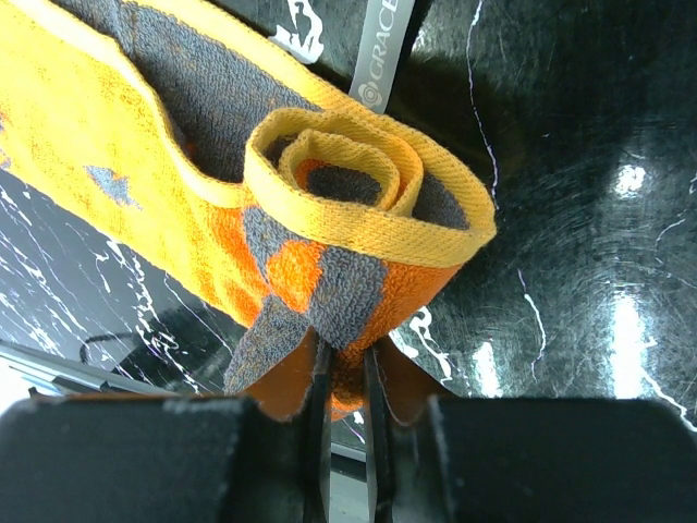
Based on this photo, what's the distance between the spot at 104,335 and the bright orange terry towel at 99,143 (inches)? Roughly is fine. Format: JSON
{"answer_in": 10}
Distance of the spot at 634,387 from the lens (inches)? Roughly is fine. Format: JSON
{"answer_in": 6}
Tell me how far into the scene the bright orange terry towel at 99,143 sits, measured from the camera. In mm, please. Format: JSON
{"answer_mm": 183}
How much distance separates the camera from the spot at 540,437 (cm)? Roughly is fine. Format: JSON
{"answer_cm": 3}
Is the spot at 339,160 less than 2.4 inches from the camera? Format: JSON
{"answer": false}
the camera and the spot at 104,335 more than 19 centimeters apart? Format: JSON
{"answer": true}
